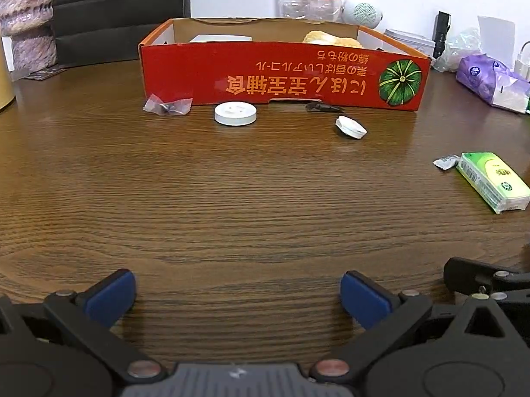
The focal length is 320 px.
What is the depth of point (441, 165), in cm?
25.0
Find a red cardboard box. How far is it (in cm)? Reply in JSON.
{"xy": [271, 66], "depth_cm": 30.8}
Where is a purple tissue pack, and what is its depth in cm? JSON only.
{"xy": [487, 76], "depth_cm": 41.5}
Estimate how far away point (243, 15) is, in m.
0.589
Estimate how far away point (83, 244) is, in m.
0.176
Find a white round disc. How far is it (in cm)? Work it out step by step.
Pixel: (233, 113)
Endpoints: (214, 113), (256, 113)
Size in the image = 256 - 214 = 42 px
Real size ≈ 3.9 cm
Distance from the camera = focal length · real size / size in the image = 320 · 3.9 / 42 = 29.7 cm
